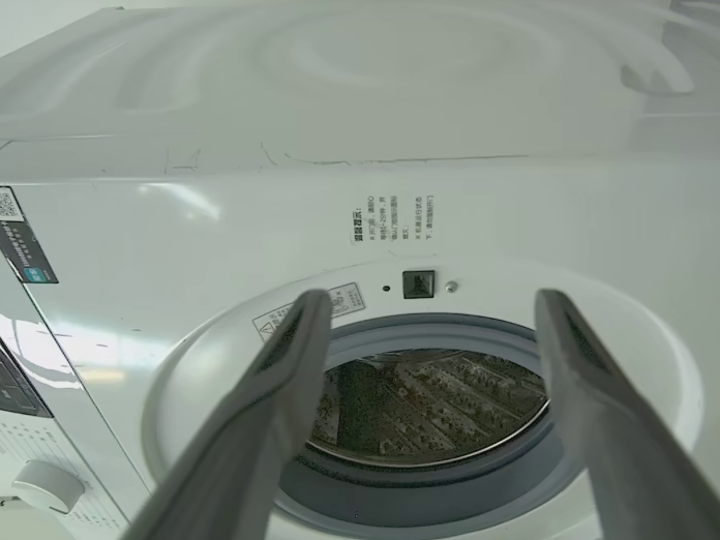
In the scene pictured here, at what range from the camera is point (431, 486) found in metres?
0.606

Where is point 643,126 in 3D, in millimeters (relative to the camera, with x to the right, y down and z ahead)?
(174, -89, 295)

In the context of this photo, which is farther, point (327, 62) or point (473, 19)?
point (473, 19)

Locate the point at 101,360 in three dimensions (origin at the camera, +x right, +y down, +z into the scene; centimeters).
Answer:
(-17.6, 6.2, 37.2)

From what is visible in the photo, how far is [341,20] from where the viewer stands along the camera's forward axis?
605 mm

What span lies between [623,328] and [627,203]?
0.413ft

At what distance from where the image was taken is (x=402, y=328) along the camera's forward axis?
0.372 metres

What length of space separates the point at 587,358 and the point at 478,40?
48.4 cm

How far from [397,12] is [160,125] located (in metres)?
0.414

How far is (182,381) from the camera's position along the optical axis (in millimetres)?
405

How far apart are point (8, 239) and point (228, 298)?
0.124 m

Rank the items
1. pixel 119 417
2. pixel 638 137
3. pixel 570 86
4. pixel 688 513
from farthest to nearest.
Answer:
pixel 119 417 > pixel 570 86 > pixel 638 137 > pixel 688 513

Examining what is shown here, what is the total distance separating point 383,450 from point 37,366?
40.9 cm

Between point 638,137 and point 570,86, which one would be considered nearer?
point 638,137

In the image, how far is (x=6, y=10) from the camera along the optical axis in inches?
30.30

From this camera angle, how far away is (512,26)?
1.799ft

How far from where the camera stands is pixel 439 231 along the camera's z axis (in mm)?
298

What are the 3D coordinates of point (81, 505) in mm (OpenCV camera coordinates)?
(-263, 223, 508)

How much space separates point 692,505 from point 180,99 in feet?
1.267

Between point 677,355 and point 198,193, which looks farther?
point 677,355

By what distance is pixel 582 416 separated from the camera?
0.081 m

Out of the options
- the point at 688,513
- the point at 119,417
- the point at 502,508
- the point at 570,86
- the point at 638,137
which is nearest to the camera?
the point at 688,513

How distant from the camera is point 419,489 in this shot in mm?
606
